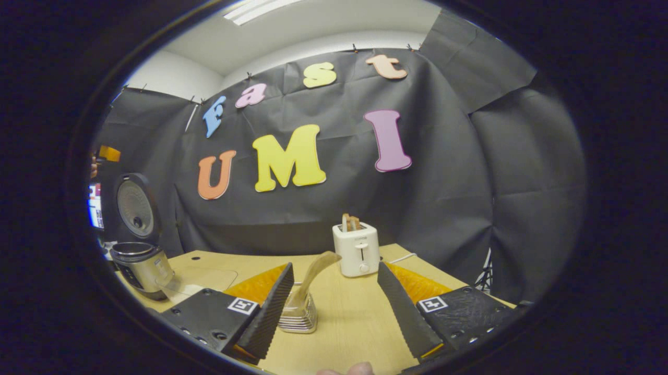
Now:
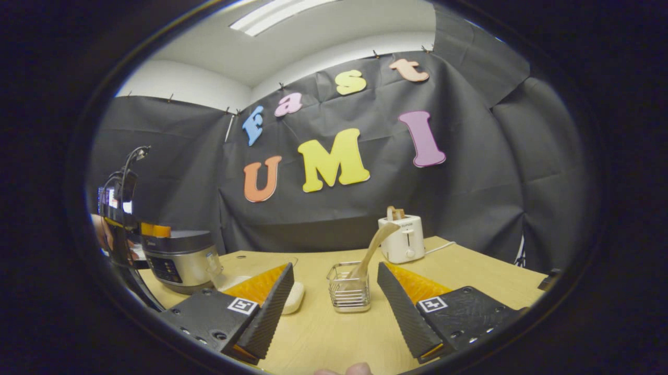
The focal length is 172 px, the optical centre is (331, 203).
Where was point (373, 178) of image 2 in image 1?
[330, 181]
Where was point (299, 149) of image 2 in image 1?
[254, 144]
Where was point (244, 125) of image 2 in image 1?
[205, 115]
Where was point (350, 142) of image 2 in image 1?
[308, 140]
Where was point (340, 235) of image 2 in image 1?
[291, 239]
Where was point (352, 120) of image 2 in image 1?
[314, 115]
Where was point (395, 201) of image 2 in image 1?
[352, 207]
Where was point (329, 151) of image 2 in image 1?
[284, 148]
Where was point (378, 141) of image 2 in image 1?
[338, 141]
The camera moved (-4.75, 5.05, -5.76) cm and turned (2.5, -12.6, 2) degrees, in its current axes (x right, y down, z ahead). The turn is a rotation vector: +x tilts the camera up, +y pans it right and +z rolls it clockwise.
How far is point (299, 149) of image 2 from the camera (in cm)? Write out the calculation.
Same point in image 1: (254, 144)
Lens distortion: too large to triangulate
Depth by eye: about 93.3 cm
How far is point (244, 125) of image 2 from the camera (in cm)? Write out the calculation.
Same point in image 1: (205, 115)
Lens distortion: too large to triangulate
Depth by eye: about 119.6 cm
